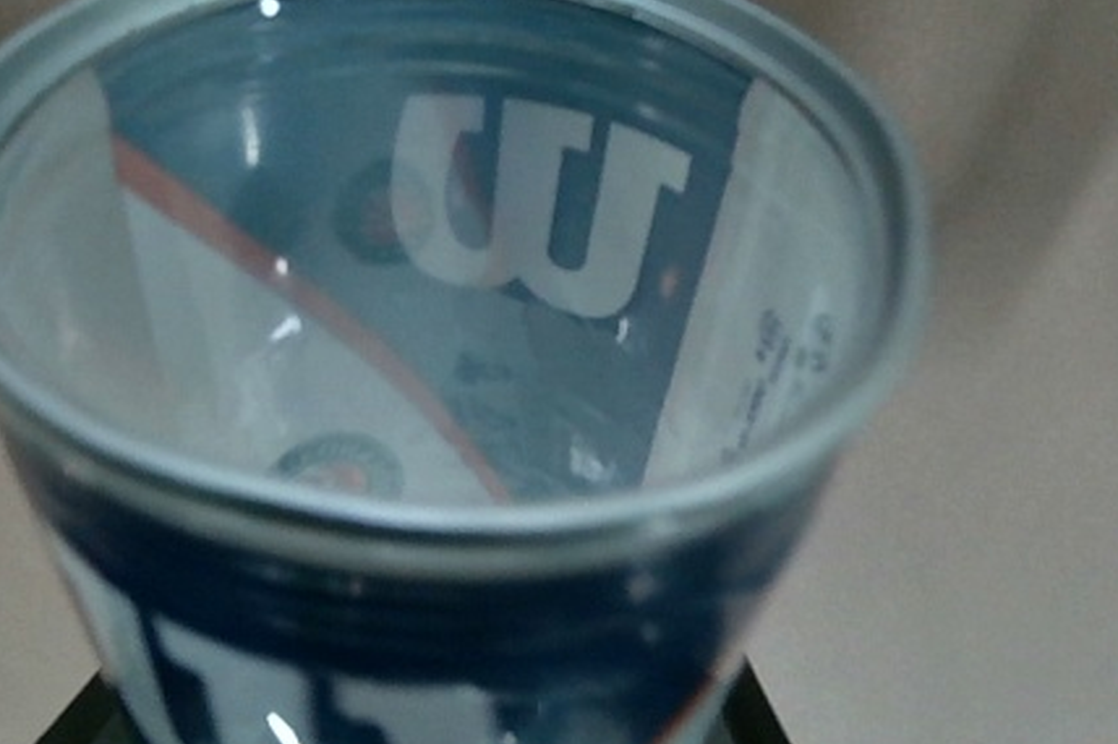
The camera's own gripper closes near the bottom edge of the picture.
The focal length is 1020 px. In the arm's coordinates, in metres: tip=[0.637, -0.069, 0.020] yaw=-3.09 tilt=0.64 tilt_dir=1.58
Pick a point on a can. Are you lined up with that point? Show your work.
Can: at (424, 293)
Going straight down, the gripper lands at: (440, 574)
Offset right in the image ≈ 0.003 m
Offset up in the image ≈ 0.072 m
Image right, in the arm's axes = (cos(yaw), sin(yaw)) = (cos(-3.09), sin(-3.09)) = (-0.999, -0.052)
Image up, in the arm's axes = (-sin(yaw), cos(yaw)) = (0.052, -0.999)
Move = offset right · image right + offset up · image up = 0.003 · (-0.999, -0.052) + 0.072 · (0.052, -0.999) = (0.001, -0.072) m
Goal = tip + move = (0.637, -0.069) + (0.001, -0.072) = (0.638, -0.141) m
Distance to move = √(0.001² + (-0.072)²) = 0.072 m
Lined up (within 0.02 m)? 0.072 ≥ 0.02, so no
